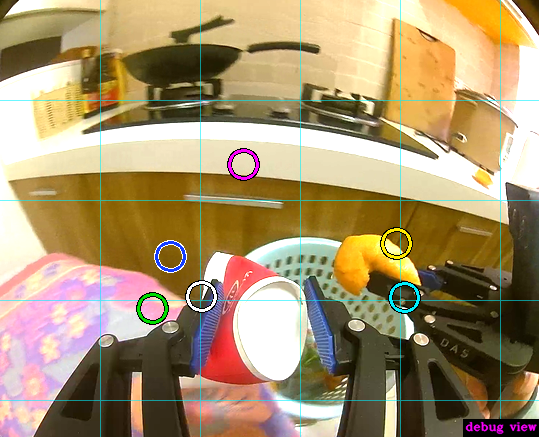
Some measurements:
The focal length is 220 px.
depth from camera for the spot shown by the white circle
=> About 49 cm.
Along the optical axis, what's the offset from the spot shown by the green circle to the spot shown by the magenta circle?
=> About 9 cm.
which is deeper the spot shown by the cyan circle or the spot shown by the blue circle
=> The spot shown by the blue circle.
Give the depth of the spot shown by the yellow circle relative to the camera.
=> About 37 cm.
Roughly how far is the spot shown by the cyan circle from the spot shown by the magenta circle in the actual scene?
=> About 23 cm.
